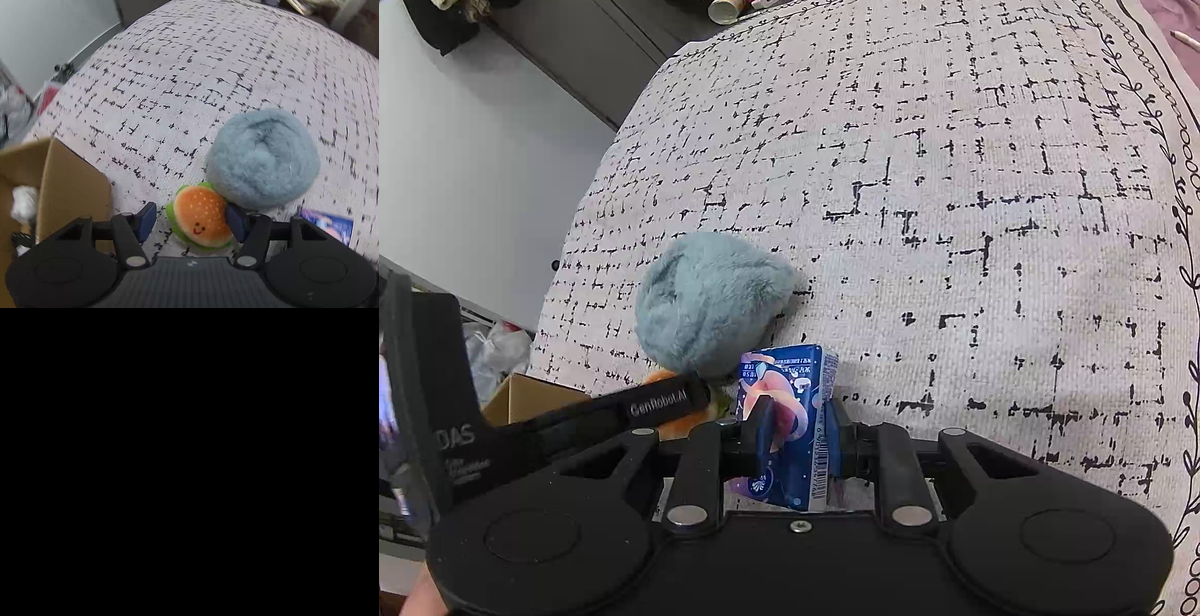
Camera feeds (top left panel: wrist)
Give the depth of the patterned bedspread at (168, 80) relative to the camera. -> 23.9 centimetres
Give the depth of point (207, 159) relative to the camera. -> 18.4 centimetres
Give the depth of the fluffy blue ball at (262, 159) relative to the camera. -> 11.8 centimetres
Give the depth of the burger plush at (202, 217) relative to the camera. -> 12.5 centimetres
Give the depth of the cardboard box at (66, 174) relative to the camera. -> 10.9 centimetres
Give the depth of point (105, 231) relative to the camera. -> 8.4 centimetres
